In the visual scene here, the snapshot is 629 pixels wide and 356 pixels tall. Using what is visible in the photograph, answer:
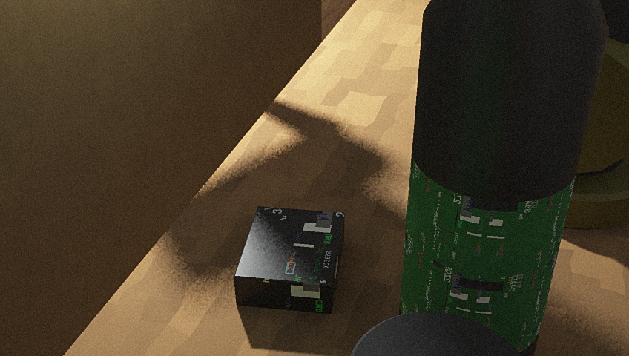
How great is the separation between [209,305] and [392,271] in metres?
0.138

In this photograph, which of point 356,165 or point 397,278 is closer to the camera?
point 397,278

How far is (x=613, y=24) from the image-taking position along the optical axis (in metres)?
0.529

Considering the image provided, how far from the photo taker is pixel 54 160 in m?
0.876

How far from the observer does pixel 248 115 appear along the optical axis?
56.18 inches

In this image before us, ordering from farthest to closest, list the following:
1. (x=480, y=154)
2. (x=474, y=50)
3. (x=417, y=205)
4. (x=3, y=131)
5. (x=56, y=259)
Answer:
(x=56, y=259), (x=3, y=131), (x=417, y=205), (x=480, y=154), (x=474, y=50)

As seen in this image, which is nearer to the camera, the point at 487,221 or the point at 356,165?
the point at 487,221

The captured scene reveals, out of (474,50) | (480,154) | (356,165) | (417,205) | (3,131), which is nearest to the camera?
(474,50)

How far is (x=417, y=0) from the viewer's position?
1.017 meters

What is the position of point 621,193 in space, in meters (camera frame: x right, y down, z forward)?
(0.241, 0.013, 0.578)

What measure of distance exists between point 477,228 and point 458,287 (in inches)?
1.69

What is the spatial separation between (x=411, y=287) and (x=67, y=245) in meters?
0.620

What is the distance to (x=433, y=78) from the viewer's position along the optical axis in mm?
355

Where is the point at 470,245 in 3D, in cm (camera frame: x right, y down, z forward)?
(8.2, 3.5, 38.5)

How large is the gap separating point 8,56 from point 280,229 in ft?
1.317

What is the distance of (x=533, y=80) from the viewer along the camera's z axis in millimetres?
328

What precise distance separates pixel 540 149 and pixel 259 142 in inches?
15.54

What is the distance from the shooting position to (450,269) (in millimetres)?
400

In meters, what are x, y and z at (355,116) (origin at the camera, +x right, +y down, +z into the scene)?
(0.042, -0.062, 0.750)

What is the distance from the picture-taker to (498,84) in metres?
0.332

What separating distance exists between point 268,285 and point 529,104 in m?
0.244

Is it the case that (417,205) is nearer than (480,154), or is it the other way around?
(480,154)

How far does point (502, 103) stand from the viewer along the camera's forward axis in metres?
0.336
